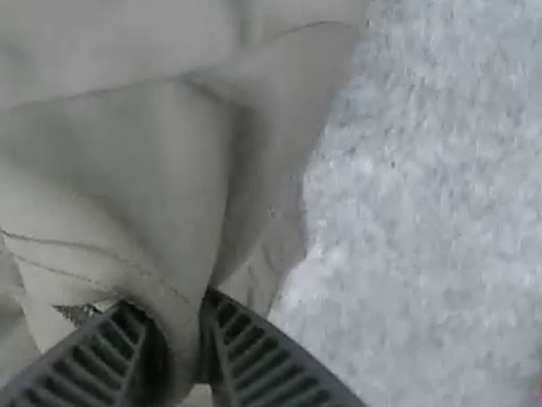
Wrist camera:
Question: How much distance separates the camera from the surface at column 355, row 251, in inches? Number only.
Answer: 9.9

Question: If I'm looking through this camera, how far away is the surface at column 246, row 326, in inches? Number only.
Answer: 4.8

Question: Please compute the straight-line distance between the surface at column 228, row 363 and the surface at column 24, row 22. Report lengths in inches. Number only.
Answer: 6.1

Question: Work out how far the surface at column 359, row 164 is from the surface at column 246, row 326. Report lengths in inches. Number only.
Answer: 5.4

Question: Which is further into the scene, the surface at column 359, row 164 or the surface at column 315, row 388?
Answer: surface at column 359, row 164

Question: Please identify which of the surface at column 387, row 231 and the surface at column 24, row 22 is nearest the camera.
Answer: surface at column 24, row 22

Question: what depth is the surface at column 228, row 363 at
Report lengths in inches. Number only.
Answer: 4.3

